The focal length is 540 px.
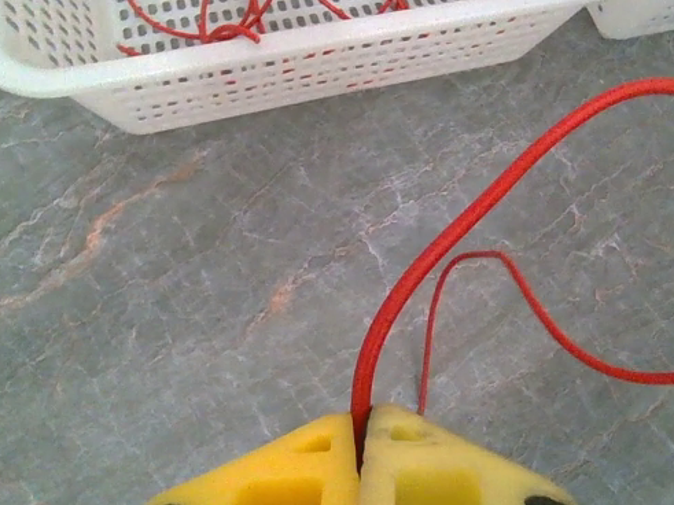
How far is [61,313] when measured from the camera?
301 mm

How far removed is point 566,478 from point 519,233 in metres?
0.142

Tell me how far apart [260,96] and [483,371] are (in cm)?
20.4

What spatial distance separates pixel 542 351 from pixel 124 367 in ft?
0.768

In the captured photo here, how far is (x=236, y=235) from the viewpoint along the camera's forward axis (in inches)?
12.69

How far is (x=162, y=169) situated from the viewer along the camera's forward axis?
1.093ft

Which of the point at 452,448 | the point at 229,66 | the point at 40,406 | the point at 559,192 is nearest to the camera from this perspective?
the point at 452,448

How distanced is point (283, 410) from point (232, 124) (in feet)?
0.590

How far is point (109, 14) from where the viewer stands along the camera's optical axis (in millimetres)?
352

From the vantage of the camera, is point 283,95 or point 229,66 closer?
point 229,66

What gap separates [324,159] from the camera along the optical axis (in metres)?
0.343

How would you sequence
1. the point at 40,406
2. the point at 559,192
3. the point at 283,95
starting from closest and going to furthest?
the point at 40,406
the point at 283,95
the point at 559,192

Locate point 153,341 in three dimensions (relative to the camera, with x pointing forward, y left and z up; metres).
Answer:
(0.300, 0.100, -0.048)

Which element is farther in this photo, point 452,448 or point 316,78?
point 316,78

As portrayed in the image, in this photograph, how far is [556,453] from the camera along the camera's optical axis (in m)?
0.292

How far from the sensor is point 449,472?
0.071m

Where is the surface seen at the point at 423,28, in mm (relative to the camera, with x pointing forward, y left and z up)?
(249, -41, 106)

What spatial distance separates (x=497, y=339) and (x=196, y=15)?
288mm

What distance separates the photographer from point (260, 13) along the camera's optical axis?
1.114 feet

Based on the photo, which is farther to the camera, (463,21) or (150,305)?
(150,305)

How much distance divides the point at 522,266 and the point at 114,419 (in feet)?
0.803

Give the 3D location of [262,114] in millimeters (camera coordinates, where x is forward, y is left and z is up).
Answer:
(350, 48, 90)

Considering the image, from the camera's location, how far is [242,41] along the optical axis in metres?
0.238
